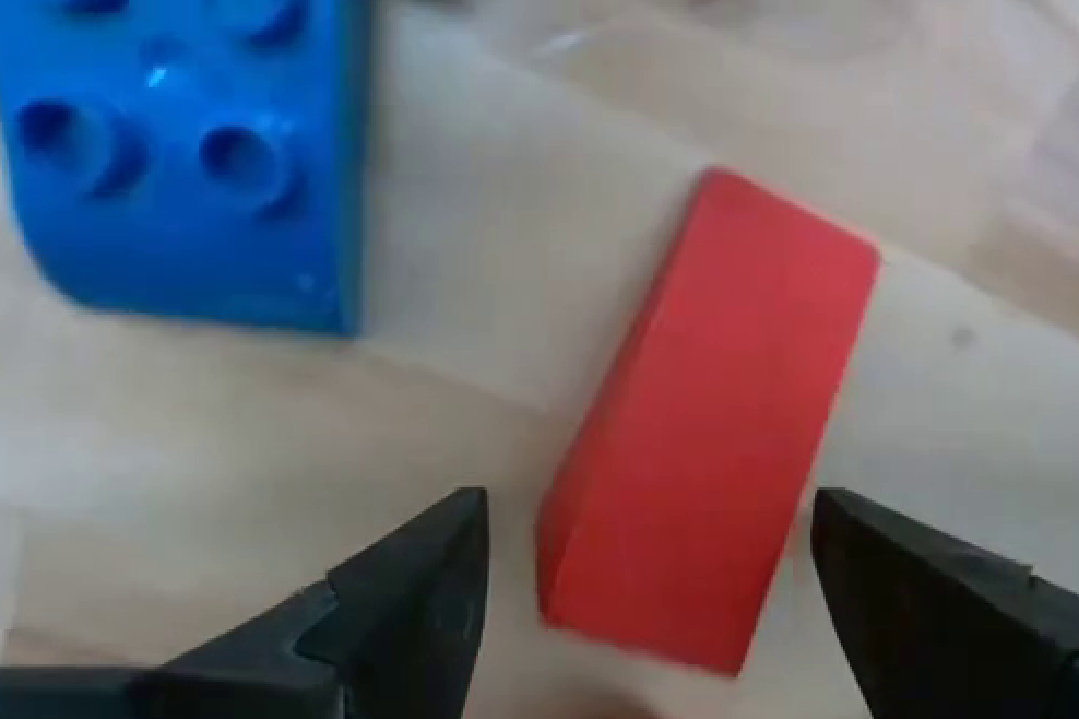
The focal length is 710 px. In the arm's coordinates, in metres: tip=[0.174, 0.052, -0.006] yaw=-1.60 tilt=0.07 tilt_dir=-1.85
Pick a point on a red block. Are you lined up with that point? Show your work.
Red block: at (713, 422)
Spot straight below the gripper: (665, 518)
Gap right in the image ≈ 0.004 m
Gap up in the image ≈ 0.019 m
Image right, in the arm's axes = (cos(yaw), sin(yaw)) = (cos(-1.60), sin(-1.60)) = (-0.029, -1.000)
Image up, in the arm's axes = (-sin(yaw), cos(yaw)) = (1.000, -0.029)
Move = gap right × image right + gap up × image up = 0.004 × (-0.029, -1.000) + 0.019 × (1.000, -0.029) = (0.019, -0.005) m
Goal = tip + move = (0.174, 0.052) + (0.019, -0.005) = (0.193, 0.047) m
Distance to move = √(0.019² + (-0.005)²) = 0.01965 m
Lined up (within 0.02 m)? 0.01965 < 0.02, so yes
